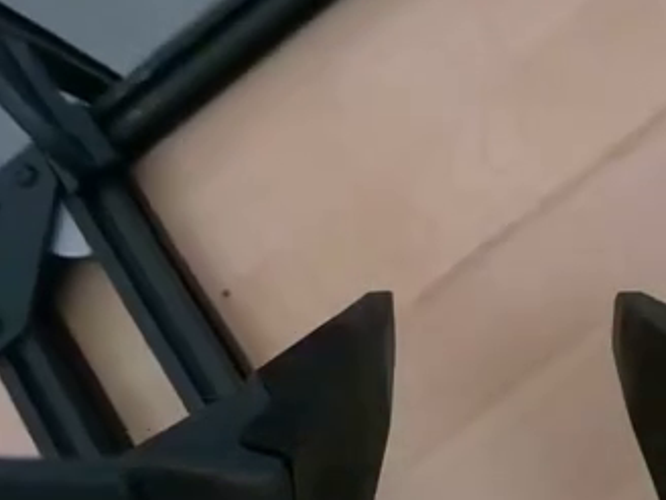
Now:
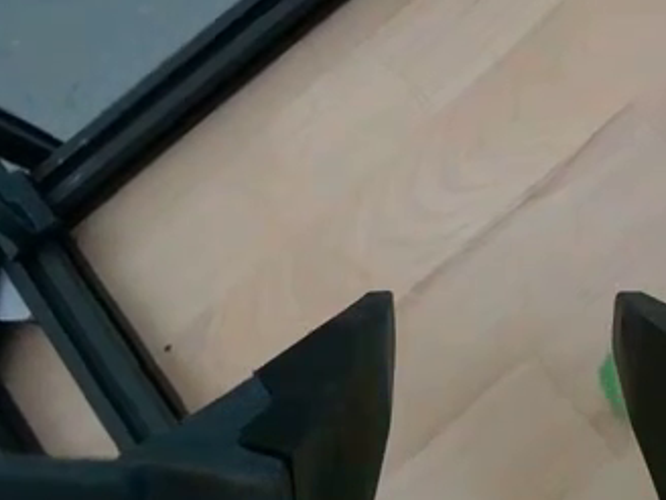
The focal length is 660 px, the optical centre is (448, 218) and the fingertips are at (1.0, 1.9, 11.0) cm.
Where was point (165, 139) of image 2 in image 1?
[226, 76]
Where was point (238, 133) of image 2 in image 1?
[302, 73]
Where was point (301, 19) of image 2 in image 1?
out of view
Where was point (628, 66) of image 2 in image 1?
out of view
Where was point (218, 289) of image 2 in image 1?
[278, 235]
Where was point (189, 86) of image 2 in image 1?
[251, 23]
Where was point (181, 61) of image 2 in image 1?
[239, 1]
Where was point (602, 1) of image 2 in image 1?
out of view
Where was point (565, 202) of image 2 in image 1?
[654, 160]
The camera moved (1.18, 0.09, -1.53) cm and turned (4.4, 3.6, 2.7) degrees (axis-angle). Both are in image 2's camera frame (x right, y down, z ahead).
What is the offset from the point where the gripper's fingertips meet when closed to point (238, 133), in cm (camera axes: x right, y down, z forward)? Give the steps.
In image 1: (302, 73)
Lens distortion: small
Corrected for the turn = (302, 73) rotated by (-4.4, -3.6, -2.7) degrees = (255, 131)
Disparity in x = 255 - 238 = 17 px
Pixels from centre = 255 - 448 = -193 px
Depth = (focal length × move right - pixels from centre × move ahead) / disparity = (660 × 1.18 - (-193) × (-1.53)) / 17 = (778.8 - 295.29) / 17 = 483.51 / 17 = 28.4 cm
Right of the camera = (x - centre x) × depth / focal length = (238 - 448) × 28.4 / 660 = -9.0 cm
Down from the camera = (y - centre y) × depth / focal length = (133 - 218) × 28.4 / 660 = -3.7 cm
Offset = (right, down, depth) - fingertips = (-9.0, -3.7, 28.4) - (1.0, 1.9, 11.0) = (-10.0, -5.6, 17.4) cm
Is that point where the fingertips would close? no
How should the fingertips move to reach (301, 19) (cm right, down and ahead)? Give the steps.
In image 1: out of view, so can't triangulate
Estimated depth ≈ 27.6 cm
Right of the camera = (x - centre x) × depth / focal length = (301 - 448) × 27.6 / 660 = -6.1 cm
Down from the camera = (y - centre y) × depth / focal length = (19 - 218) × 27.6 / 660 = -8.3 cm
Offset = (right, down, depth) - fingertips = (-6.1, -8.3, 27.6) - (1.0, 1.9, 11.0) = (-7.1, -10.2, 16.6) cm
Is that point where the fingertips would close? no
